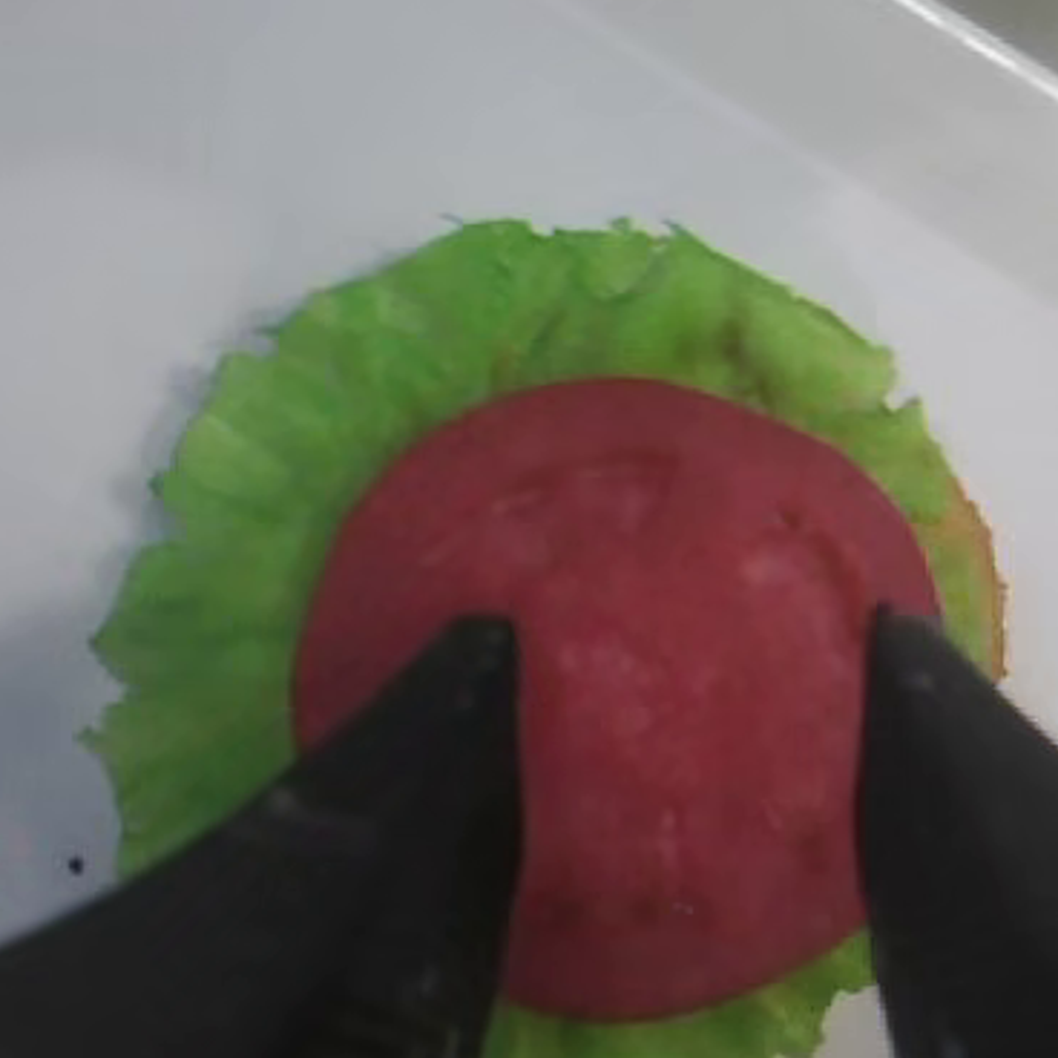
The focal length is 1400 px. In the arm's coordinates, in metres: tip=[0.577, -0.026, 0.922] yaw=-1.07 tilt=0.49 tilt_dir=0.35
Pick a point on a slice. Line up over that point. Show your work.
Slice: at (639, 593)
Where the gripper would land: (664, 685)
Offset right in the picture ~ -0.003 m
Offset up in the picture ~ 0.011 m
Picture right, in the arm's axes = (cos(yaw), sin(yaw)) = (cos(-1.07), sin(-1.07)) = (0.480, -0.877)
Picture up, in the arm's axes = (-sin(yaw), cos(yaw)) = (0.877, 0.480)
Move = offset right * picture right + offset up * picture up = -0.003 * (0.480, -0.877) + 0.011 * (0.877, 0.480) = (0.008, 0.008) m
New position = tip + move = (0.577, -0.026) + (0.008, 0.008) = (0.585, -0.018) m
Distance to move = sqrt(0.008**2 + 0.008**2) = 0.011 m
Lined up before the move (within 0.02 m)? 0.011 < 0.02, so yes
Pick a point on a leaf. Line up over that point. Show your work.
Leaf: at (231, 564)
Where the gripper would land: (664, 685)
Offset right in the picture ~ -0.055 m
Offset up in the picture ~ 0.013 m
Picture right, in the arm's axes = (cos(yaw), sin(yaw)) = (cos(-1.07), sin(-1.07)) = (0.480, -0.877)
Picture up, in the arm's axes = (-sin(yaw), cos(yaw)) = (0.877, 0.480)
Move = offset right * picture right + offset up * picture up = -0.055 * (0.480, -0.877) + 0.013 * (0.877, 0.480) = (-0.015, 0.054) m
New position = tip + move = (0.577, -0.026) + (-0.015, 0.054) = (0.562, 0.028) m
Distance to move = sqrt((-0.015)**2 + 0.054**2) = 0.056 m
Lined up before the move (within 0.02 m)? 0.056 >= 0.02, so no
